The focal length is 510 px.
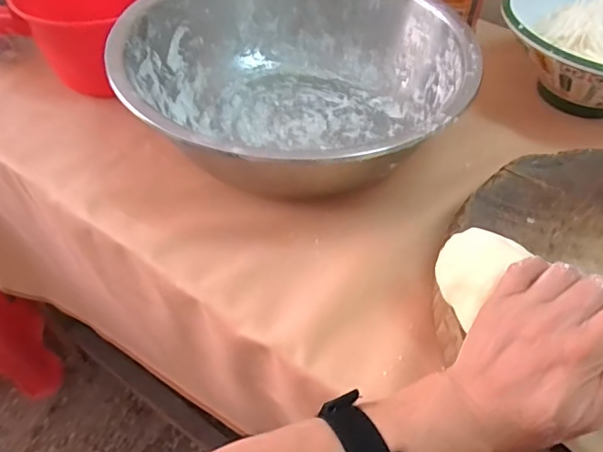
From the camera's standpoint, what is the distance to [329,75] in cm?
63.8

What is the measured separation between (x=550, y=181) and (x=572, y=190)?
0.021m

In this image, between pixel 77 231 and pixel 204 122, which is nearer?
pixel 77 231

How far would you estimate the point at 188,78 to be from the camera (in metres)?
0.592

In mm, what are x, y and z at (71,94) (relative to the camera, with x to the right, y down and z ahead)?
(-267, -154, 618)

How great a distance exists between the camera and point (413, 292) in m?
0.415

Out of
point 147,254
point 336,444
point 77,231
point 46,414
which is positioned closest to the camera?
point 336,444

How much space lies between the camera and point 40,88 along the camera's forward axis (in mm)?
632

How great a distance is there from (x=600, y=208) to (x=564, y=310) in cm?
20.1

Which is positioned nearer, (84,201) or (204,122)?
(84,201)

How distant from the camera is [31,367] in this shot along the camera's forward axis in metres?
1.077

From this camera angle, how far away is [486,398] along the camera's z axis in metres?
0.279

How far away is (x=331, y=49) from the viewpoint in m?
0.646

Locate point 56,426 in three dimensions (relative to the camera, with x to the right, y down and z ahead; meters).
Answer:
(-0.495, 0.406, 1.062)

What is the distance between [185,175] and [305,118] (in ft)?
0.493

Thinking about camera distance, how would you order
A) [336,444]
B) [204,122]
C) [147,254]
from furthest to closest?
[204,122]
[147,254]
[336,444]

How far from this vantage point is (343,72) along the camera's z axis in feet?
2.101

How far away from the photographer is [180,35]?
580 millimetres

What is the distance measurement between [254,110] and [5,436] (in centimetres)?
90.0

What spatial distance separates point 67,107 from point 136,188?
170 mm

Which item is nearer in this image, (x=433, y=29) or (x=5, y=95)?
(x=433, y=29)

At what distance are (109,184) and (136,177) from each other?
27 mm

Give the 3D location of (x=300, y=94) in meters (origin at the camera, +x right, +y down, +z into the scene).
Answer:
(0.000, -0.157, 0.610)
